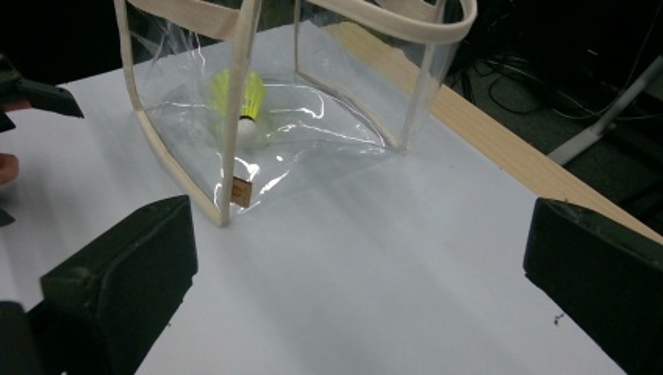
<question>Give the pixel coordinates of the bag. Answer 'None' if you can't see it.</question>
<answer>column 336, row 117</answer>
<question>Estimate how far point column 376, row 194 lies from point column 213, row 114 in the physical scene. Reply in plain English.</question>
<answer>Around 215 millimetres.</answer>
